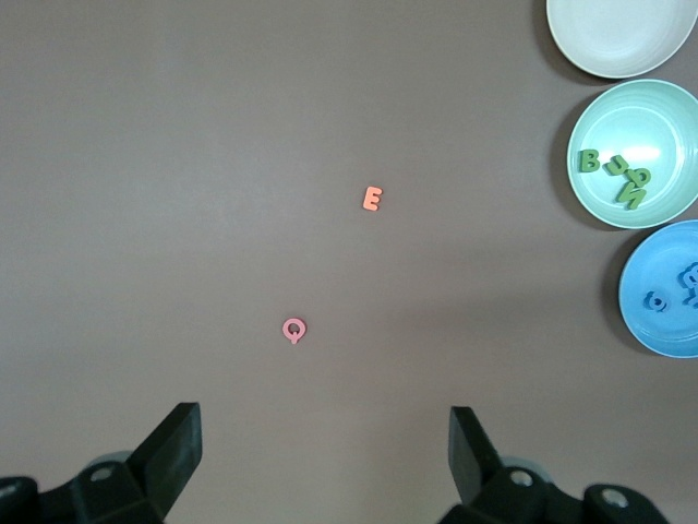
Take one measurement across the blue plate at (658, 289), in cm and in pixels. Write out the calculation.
True size ≈ 17.7 cm
Edge pixels: (658, 230), (658, 353)
Apparent size = 353 - 230 = 123 px
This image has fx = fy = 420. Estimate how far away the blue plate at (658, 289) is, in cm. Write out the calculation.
Distance = focal length · true size / apparent size = 420 · 17.7 / 123 = 60.4 cm
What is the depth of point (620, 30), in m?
0.57
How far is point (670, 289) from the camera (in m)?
0.61
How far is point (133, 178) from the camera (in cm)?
60.8
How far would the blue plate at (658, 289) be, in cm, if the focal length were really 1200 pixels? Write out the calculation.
Distance = focal length · true size / apparent size = 1200 · 17.7 / 123 = 172.7 cm
